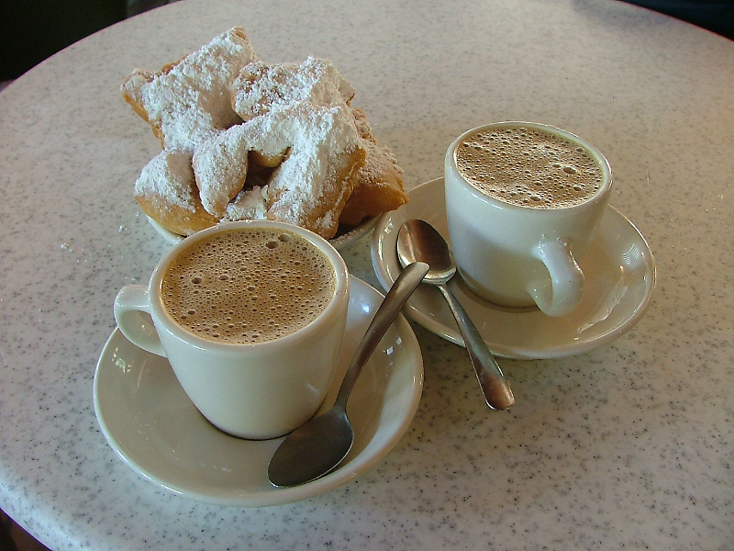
Prompt: If you measured straight from the metal spoon near [334, 423] to the white ceramic cup rim near [271, 343] with a ruler, what would you get in cm? Answer in a sentence.
Response: They're about 5.8 centimeters apart.

Prompt: Tell me if the white ceramic cup rim near [271, 343] is farther away than the second white saucer near [528, 327]. (yes/no)
Response: No

Prompt: From where this photo was taken, how far away is the white coffee cup near [243, 368] in cm? Answer in a sentence.
Response: It's about 36.4 centimeters away.

Prompt: is the white saucer near [237, 461] more distant from the lens than the spot at pixel [215, 107]
(yes/no)
Response: No

Prompt: Now find how far the white coffee cup near [243, 368] is from the white saucer near [237, 461]. (Unit: cm) Tell me briefly.
Response: 5.1 centimeters

Prompt: how much further back is the spot at pixel [606, 138] compared to the spot at pixel [575, 388]
(Unit: cm) Tell me briefly.
Response: Something like 20.5 centimeters.

Prompt: Depth to the metal spoon near [334, 423], please. (Unit: cm) Answer in a sentence.
Response: It's 39.8 centimeters away.

Prompt: The spot at pixel [110, 385] closer than 30 centimeters to the lens? (yes/no)
Response: No

